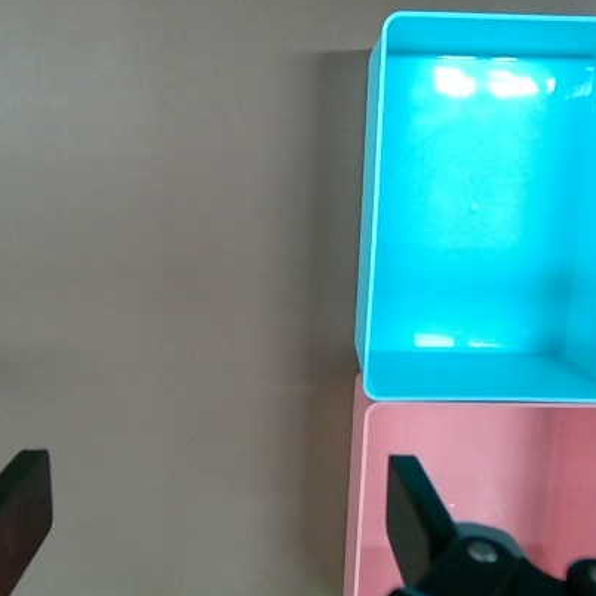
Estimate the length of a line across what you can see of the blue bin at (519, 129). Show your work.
Actual span ≈ 31.8 cm
Edge pixels: (509, 399), (529, 15)
Span in the image = √((529 - 509)² + (399 - 15)²) = 385 px
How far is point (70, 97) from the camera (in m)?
0.55
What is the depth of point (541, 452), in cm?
61.0
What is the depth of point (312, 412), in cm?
60.5
